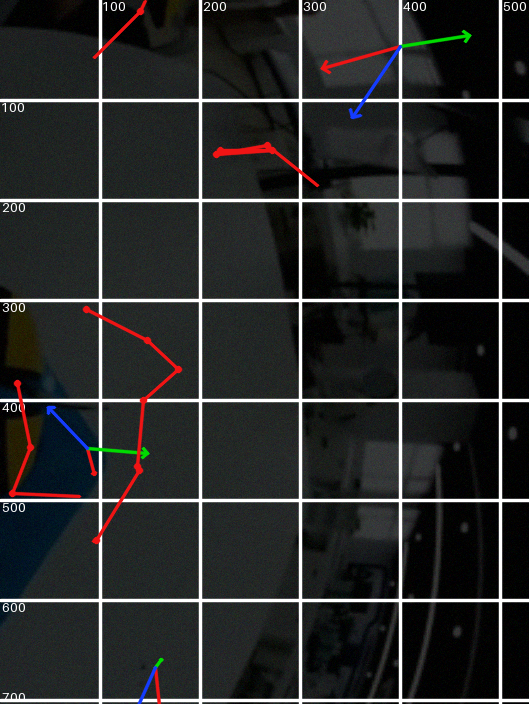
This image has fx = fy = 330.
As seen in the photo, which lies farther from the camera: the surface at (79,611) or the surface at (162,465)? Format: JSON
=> {"answer": "surface at (162,465)"}
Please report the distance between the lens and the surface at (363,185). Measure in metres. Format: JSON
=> {"answer_m": 3.722}
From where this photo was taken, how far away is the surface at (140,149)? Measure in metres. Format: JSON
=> {"answer_m": 0.255}
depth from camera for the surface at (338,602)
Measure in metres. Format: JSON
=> {"answer_m": 3.960}
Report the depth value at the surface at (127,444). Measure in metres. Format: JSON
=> {"answer_m": 0.240}
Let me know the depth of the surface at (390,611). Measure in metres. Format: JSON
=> {"answer_m": 4.072}
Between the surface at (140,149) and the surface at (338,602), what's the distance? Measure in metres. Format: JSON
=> {"answer_m": 5.639}
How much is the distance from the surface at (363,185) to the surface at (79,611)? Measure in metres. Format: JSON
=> {"answer_m": 4.509}
